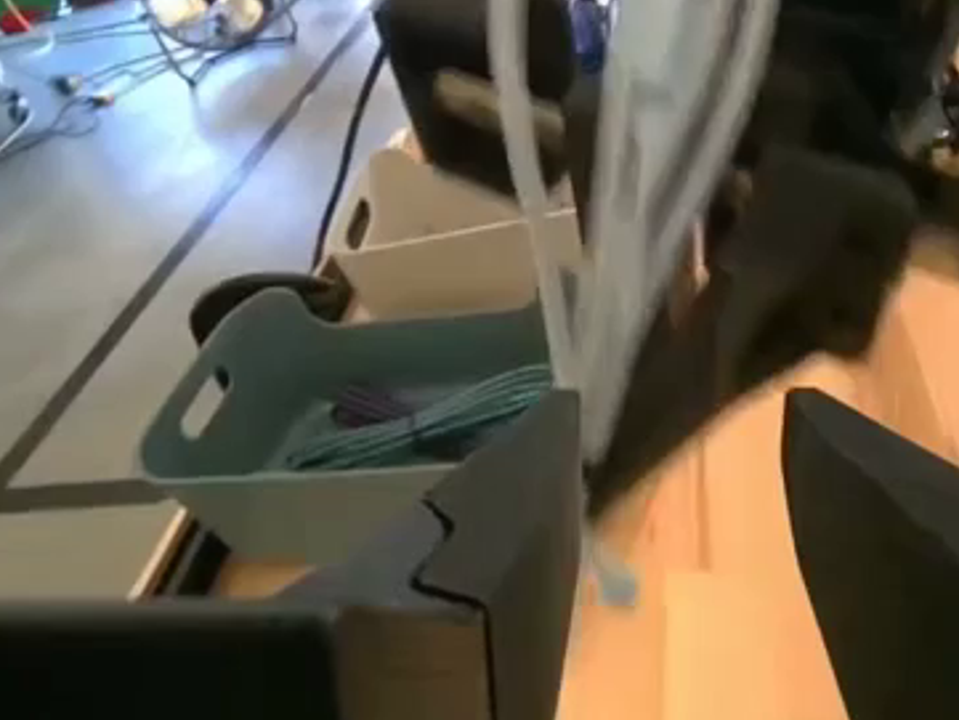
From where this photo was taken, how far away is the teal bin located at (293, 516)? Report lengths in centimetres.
roughly 38.8 centimetres
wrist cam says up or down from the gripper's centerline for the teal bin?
down
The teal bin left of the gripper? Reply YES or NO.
YES
